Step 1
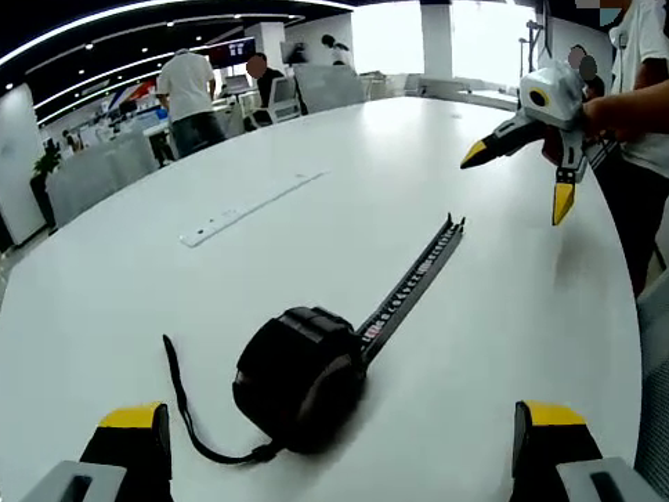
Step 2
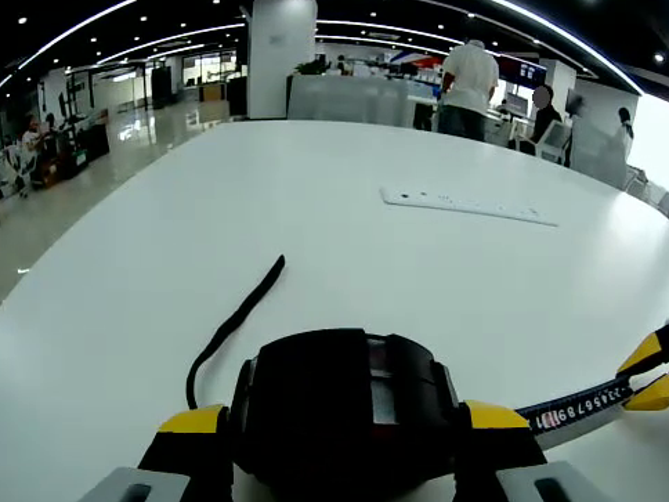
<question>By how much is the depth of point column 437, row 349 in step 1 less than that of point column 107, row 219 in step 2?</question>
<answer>85 millimetres.</answer>
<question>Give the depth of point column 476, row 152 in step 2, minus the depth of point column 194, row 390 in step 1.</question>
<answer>473 millimetres.</answer>
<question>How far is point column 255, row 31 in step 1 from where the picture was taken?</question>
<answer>5281 millimetres.</answer>
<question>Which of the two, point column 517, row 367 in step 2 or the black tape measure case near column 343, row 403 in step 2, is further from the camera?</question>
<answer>Point column 517, row 367 in step 2.</answer>
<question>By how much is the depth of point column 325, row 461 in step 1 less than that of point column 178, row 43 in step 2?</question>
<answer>4180 millimetres.</answer>
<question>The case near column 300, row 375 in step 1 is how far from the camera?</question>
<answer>140 millimetres.</answer>
